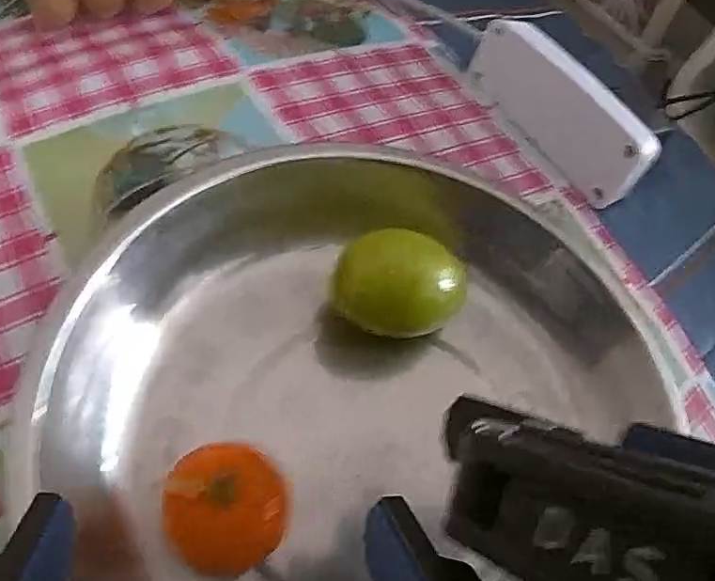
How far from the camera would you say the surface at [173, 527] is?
14.7 centimeters.

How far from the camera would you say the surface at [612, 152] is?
28.7 centimeters.

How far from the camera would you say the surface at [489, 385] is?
22.4 centimeters.

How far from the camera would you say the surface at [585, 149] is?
29.9 centimeters.

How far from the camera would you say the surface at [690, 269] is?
30.7 centimeters.

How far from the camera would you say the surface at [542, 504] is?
8.6 centimeters.

